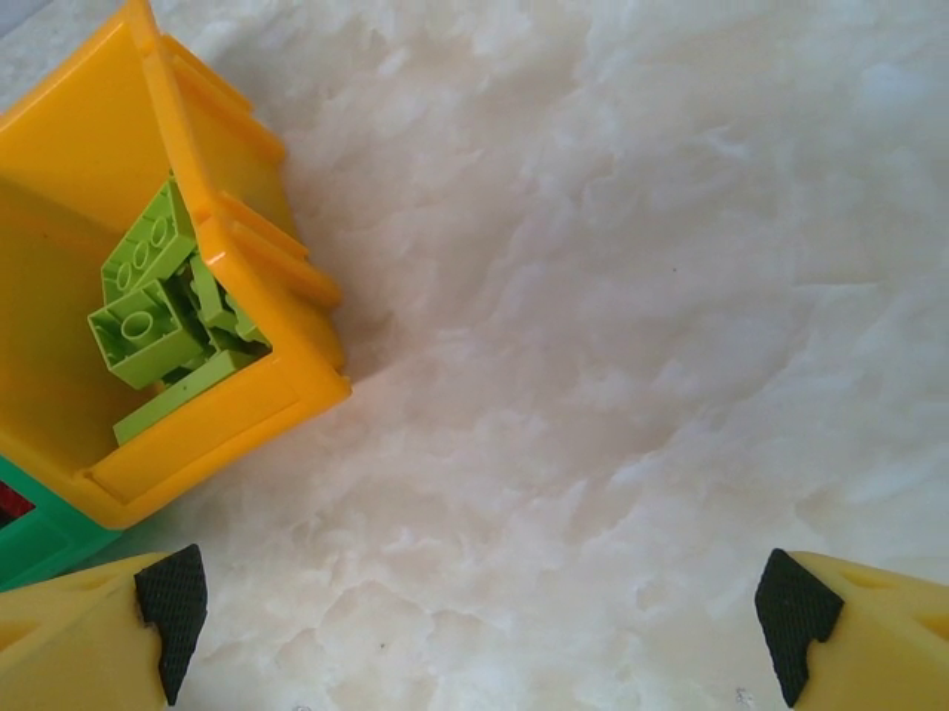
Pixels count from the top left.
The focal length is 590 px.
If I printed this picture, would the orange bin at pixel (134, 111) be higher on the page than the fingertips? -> Yes.
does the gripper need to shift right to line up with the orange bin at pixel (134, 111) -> No.
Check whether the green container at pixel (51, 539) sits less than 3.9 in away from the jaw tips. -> No.
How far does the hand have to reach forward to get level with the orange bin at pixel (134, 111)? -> Approx. 8.7 in.
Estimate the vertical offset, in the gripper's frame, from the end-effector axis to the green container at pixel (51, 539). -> 3.7 in down.
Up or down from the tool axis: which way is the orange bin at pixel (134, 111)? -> Up.
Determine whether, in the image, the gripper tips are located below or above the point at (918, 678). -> Above.
